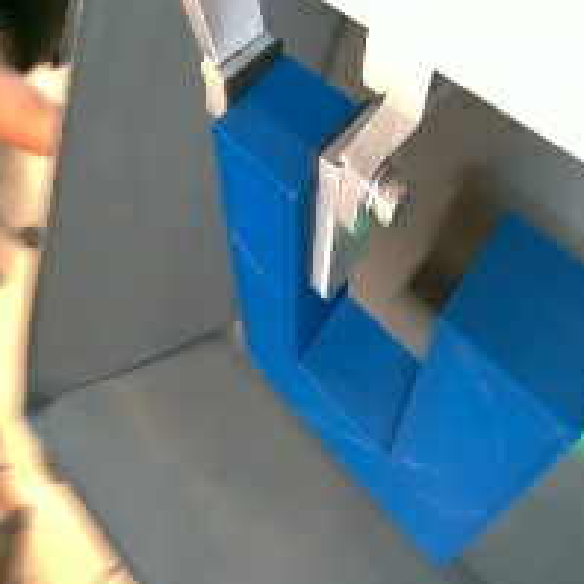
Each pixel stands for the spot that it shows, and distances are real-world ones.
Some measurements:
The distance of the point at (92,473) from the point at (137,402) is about 7 cm.
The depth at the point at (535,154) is 37 cm.
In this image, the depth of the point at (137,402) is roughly 49 cm.
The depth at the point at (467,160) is 39 cm.
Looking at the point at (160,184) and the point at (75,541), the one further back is the point at (75,541).
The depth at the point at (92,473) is 46 cm.
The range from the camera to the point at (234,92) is 13 cm.
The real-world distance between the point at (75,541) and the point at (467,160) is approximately 228 cm.
